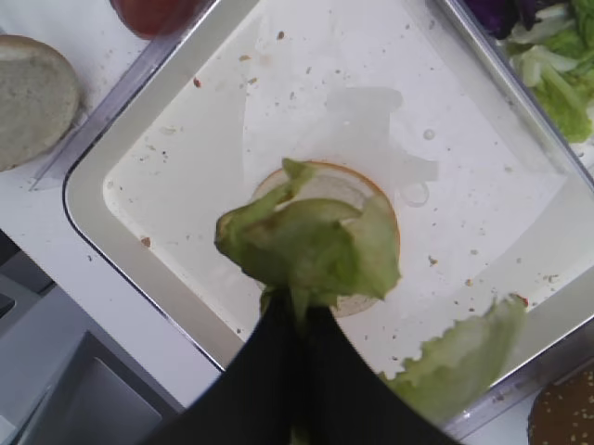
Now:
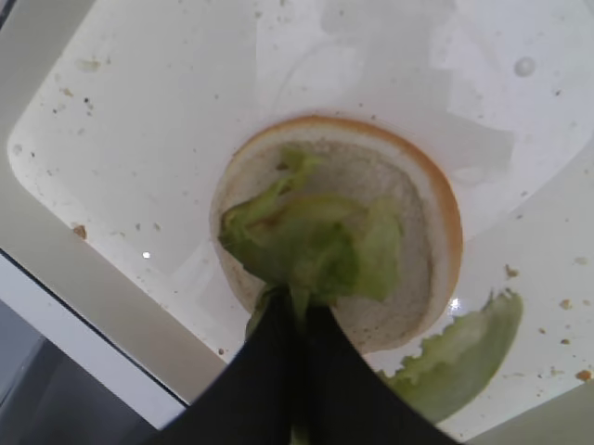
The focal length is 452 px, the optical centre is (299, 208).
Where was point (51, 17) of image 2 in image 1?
[152, 102]
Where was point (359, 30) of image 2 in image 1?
[335, 113]
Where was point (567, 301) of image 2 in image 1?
[469, 280]
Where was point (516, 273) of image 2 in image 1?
[436, 262]
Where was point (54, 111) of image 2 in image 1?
[140, 159]
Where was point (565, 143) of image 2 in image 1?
[456, 178]
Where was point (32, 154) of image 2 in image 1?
[121, 188]
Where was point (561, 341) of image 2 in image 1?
[470, 310]
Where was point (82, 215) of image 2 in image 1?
[149, 230]
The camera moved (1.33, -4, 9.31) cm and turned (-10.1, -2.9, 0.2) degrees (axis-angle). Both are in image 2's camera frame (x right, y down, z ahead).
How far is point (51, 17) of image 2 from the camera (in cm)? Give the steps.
Same point in image 1: (152, 102)
Lens distortion: small
Corrected for the turn = (152, 102) rotated by (10.1, 2.9, -0.2) degrees = (169, 16)
Shift in x = 169 − 51 = 118 px
Pixels from centre = 169 − 299 = -130 px
Depth = (focal length × move right − pixels from centre × move ahead) ÷ shift = (452 × 1.33 − (-130) × 9.31) ÷ 118 = (601.16 − (-1210.3)) ÷ 118 = 1811.46 ÷ 118 = 15.4 cm
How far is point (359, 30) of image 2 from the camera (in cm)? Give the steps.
Same point in image 1: (335, 113)
Lens distortion: small
Corrected for the turn = (335, 113) rotated by (10.1, 2.9, -0.2) degrees = (360, 25)
Shift in y = 25 − 30 = -5 px, too small to triangulate
Estimated depth ≈ 14.7 cm
